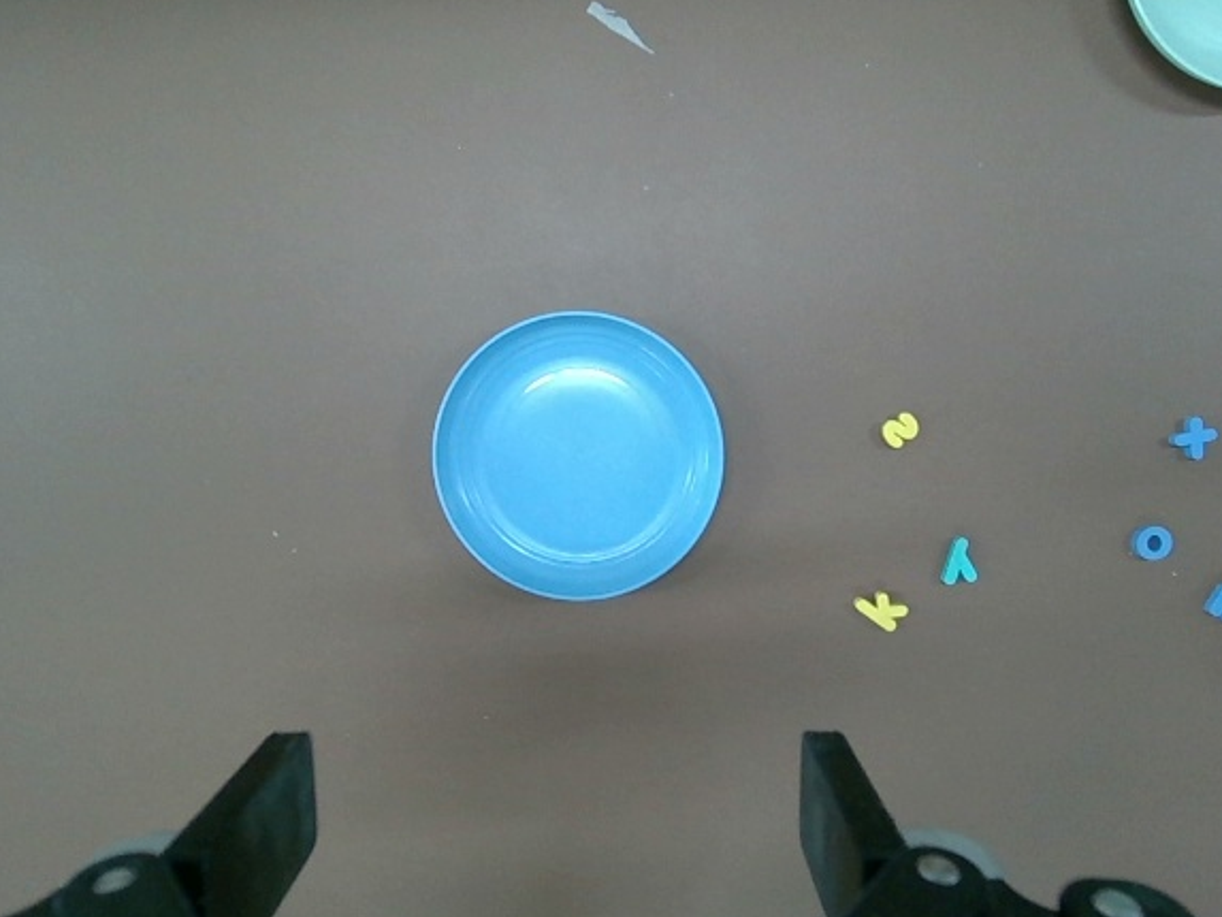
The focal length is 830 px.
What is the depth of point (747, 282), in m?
0.576
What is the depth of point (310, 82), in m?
0.569
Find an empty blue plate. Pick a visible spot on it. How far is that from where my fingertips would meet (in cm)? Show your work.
Where the fingertips would meet: pixel (560, 750), depth: about 16.4 cm
Empty blue plate: pixel (579, 455), depth: about 57.9 cm
Forward = object depth - fingertip depth = 57.9 - 16.4 = 41.5 cm
Right of the fingertips: about -1.3 cm
Down from the fingertips: about -5.0 cm
Distance = sqrt(forward^2 + right^2 + down^2) = sqrt(41.5^2 + (-1.3)^2 + (-5.0)^2) = 41.8 cm
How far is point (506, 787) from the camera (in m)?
0.606
